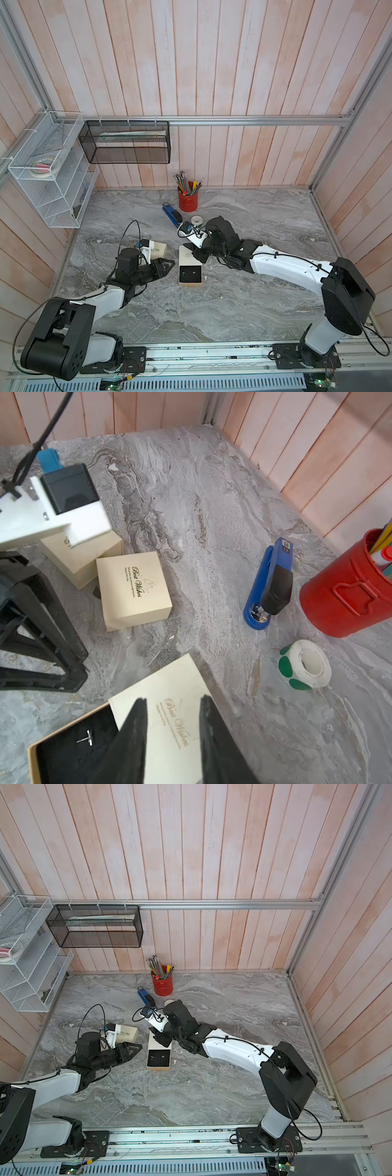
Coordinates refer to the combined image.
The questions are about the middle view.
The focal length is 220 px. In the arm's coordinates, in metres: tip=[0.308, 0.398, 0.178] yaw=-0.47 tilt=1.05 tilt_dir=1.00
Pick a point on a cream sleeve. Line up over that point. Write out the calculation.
Cream sleeve: at (172, 718)
Spot straight below the gripper: (152, 725)
Offset right in the picture ≈ 0.020 m
Offset up in the picture ≈ 0.005 m
Picture right, in the arm's axes = (cos(yaw), sin(yaw)) = (cos(-0.47), sin(-0.47)) = (0.892, -0.453)
Picture up, in the arm's axes = (-sin(yaw), cos(yaw)) = (0.453, 0.892)
Move = offset right × picture right + offset up × picture up = 0.020 × (0.892, -0.453) + 0.005 × (0.453, 0.892) = (0.020, -0.005) m
New position = tip + move = (0.308, 0.398) + (0.020, -0.005) = (0.328, 0.393) m
Length of the move = √(0.020² + (-0.005)²) = 0.021 m
Lined up already (within 0.02 m)? 0.021 ≥ 0.02, so no
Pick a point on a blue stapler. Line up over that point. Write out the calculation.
Blue stapler: at (270, 589)
Spot straight below the gripper: (152, 725)
Offset right in the picture ≈ 0.136 m
Offset up in the picture ≈ 0.138 m
Picture right, in the arm's axes = (cos(yaw), sin(yaw)) = (cos(-0.47), sin(-0.47)) = (0.892, -0.453)
Picture up, in the arm's axes = (-sin(yaw), cos(yaw)) = (0.453, 0.892)
Move = offset right × picture right + offset up × picture up = 0.136 × (0.892, -0.453) + 0.138 × (0.453, 0.892) = (0.184, 0.061) m
New position = tip + move = (0.308, 0.398) + (0.184, 0.061) = (0.492, 0.459) m
Length of the move = √(0.184² + 0.061²) = 0.194 m
Lined up already (within 0.02 m)? 0.194 ≥ 0.02, so no
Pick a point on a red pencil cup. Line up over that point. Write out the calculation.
Red pencil cup: at (356, 591)
Spot straight below the gripper: (152, 725)
Offset right in the picture ≈ 0.233 m
Offset up in the picture ≈ 0.129 m
Picture right, in the arm's axes = (cos(yaw), sin(yaw)) = (cos(-0.47), sin(-0.47)) = (0.892, -0.453)
Picture up, in the arm's axes = (-sin(yaw), cos(yaw)) = (0.453, 0.892)
Move = offset right × picture right + offset up × picture up = 0.233 × (0.892, -0.453) + 0.129 × (0.453, 0.892) = (0.266, 0.010) m
New position = tip + move = (0.308, 0.398) + (0.266, 0.010) = (0.574, 0.408) m
Length of the move = √(0.266² + 0.010²) = 0.266 m
Lined up already (within 0.02 m)? 0.266 ≥ 0.02, so no
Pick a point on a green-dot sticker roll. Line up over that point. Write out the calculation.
Green-dot sticker roll: at (305, 663)
Spot straight below the gripper: (152, 725)
Offset right in the picture ≈ 0.186 m
Offset up in the picture ≈ 0.065 m
Picture right, in the arm's axes = (cos(yaw), sin(yaw)) = (cos(-0.47), sin(-0.47)) = (0.892, -0.453)
Picture up, in the arm's axes = (-sin(yaw), cos(yaw)) = (0.453, 0.892)
Move = offset right × picture right + offset up × picture up = 0.186 × (0.892, -0.453) + 0.065 × (0.453, 0.892) = (0.195, -0.026) m
New position = tip + move = (0.308, 0.398) + (0.195, -0.026) = (0.503, 0.372) m
Length of the move = √(0.195² + (-0.026)²) = 0.197 m
Lined up already (within 0.02 m)? 0.197 ≥ 0.02, so no
